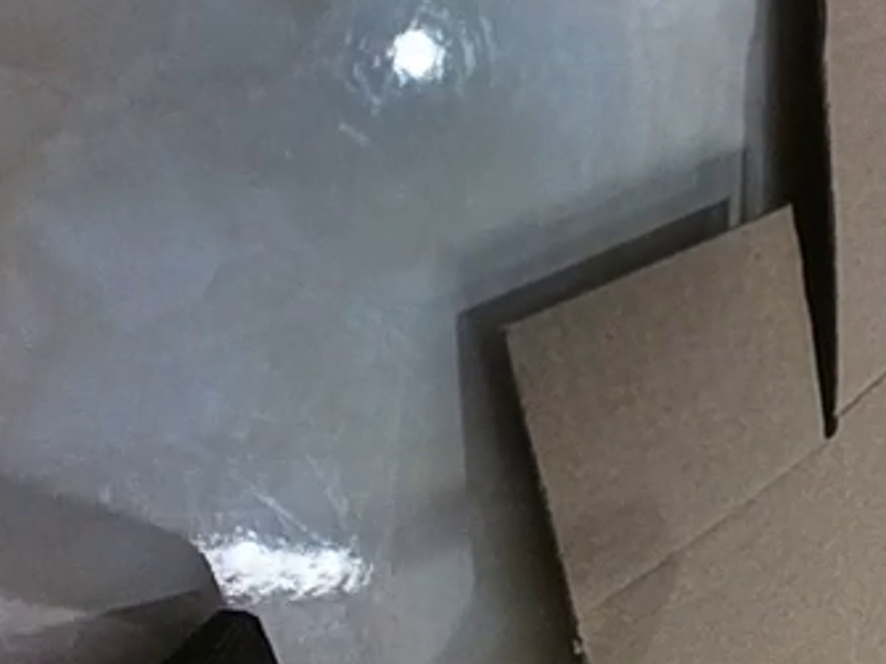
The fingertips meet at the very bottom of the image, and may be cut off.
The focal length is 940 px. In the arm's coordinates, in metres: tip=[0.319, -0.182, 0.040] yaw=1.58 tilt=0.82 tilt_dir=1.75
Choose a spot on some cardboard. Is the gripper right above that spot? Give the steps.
Cardboard: pixel (760, 562)
Going straight down, the gripper lands at: (413, 532)
Error right in the image ~ 0.053 m
Error up in the image ~ -0.027 m
Image right, in the arm's axes = (cos(yaw), sin(yaw)) = (cos(1.58), sin(1.58)) = (-0.009, 1.000)
Image up, in the arm's axes = (-sin(yaw), cos(yaw)) = (-1.000, -0.009)
Move = error right * image right + error up * image up = 0.053 * (-0.009, 1.000) + (-0.027) * (-1.000, -0.009) = (0.027, 0.053) m
Goal = tip + move = (0.319, -0.182) + (0.027, 0.053) = (0.346, -0.129) m
Length of the move = sqrt(0.027**2 + 0.053**2) = 0.059 m
Lined up (within 0.02 m)? 0.059 >= 0.02, so no
